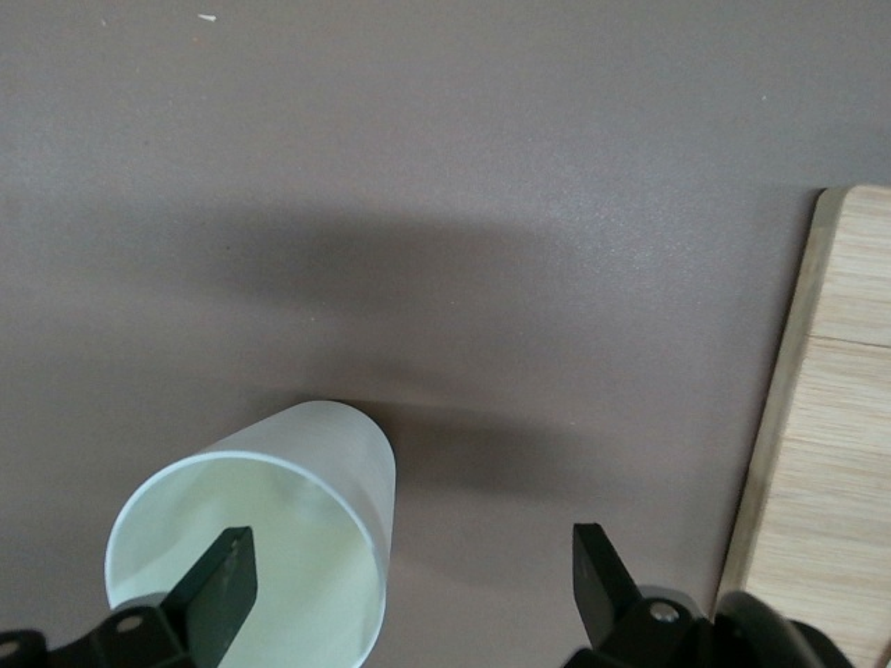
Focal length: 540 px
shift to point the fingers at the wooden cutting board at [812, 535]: right by 5.7 in, down by 0.7 in
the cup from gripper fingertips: 1.6 in
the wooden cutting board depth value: 7.7 in
